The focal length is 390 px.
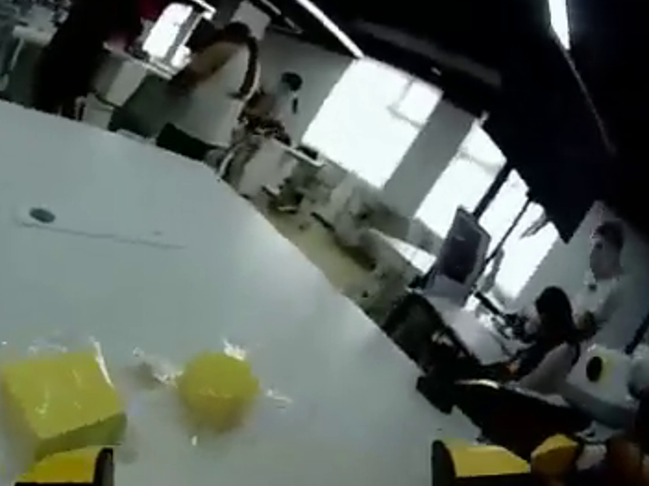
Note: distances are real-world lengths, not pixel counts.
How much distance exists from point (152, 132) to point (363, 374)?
78.51 inches

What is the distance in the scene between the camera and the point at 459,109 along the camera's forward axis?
16.477ft

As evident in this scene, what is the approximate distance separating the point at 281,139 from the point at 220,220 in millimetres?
4232

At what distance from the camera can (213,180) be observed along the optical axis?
1181mm

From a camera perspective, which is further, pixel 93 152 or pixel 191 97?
pixel 191 97

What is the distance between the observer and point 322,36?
6.03 metres

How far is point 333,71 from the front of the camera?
5.94 m

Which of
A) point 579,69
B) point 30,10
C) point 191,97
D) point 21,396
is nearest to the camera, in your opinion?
point 21,396

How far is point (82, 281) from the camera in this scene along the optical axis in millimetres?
396

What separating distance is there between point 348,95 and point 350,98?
0.253 feet

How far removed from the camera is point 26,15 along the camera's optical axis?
3.39 m

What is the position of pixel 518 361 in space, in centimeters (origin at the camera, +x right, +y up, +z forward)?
(99.1, -56.6, 173.0)

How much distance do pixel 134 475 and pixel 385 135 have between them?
5.56 meters

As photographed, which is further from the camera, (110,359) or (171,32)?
(171,32)

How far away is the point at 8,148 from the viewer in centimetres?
53.2

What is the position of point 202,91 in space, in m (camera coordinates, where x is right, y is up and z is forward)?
(-0.672, 0.879, 2.045)

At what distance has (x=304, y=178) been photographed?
5.05m

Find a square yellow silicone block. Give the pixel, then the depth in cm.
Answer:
(60, 398), 21.4 cm

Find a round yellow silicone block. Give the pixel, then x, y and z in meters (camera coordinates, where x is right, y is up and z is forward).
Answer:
[219,387], at (-0.099, -0.138, 0.348)
